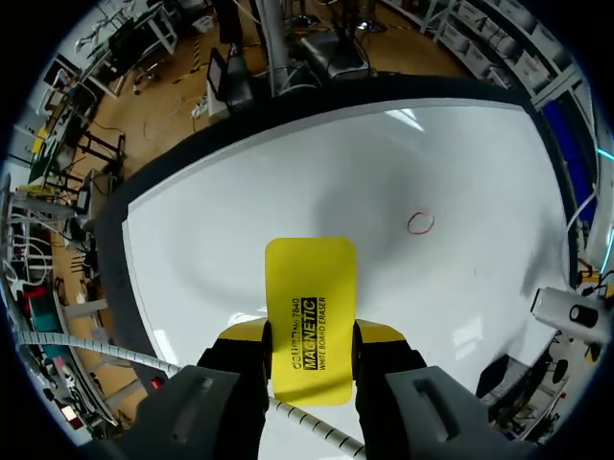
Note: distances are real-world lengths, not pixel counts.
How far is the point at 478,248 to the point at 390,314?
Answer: approx. 14.2 centimetres
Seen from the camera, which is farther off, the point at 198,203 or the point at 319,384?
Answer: the point at 198,203
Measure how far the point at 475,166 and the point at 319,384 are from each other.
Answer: approx. 30.1 centimetres
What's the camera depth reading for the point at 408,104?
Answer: approx. 20.7 centimetres
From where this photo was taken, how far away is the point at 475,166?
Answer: approx. 19.8 centimetres
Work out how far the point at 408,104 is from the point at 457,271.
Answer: approx. 22.2 centimetres
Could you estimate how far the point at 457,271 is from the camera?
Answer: approx. 19.0 centimetres
